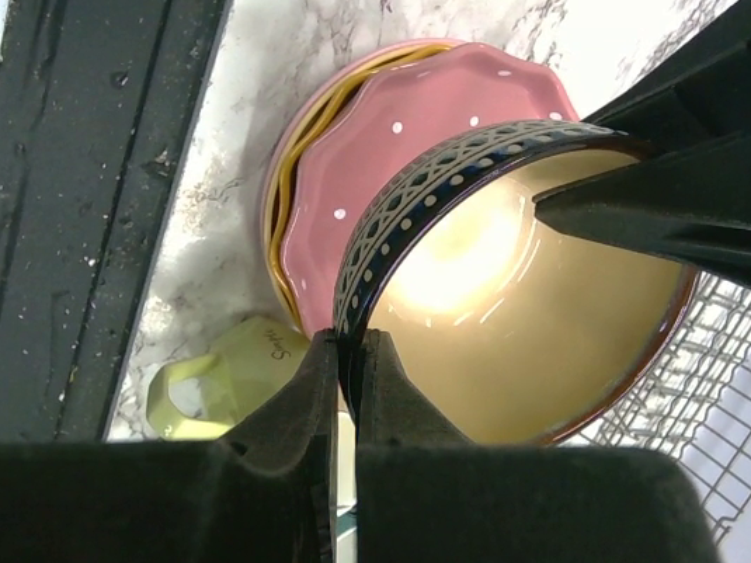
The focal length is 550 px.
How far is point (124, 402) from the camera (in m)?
0.339
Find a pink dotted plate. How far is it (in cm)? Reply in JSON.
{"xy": [414, 106], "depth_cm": 28.1}
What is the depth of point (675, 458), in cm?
70.5
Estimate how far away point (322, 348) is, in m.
0.124
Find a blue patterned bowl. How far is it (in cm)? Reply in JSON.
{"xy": [524, 326], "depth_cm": 19.2}
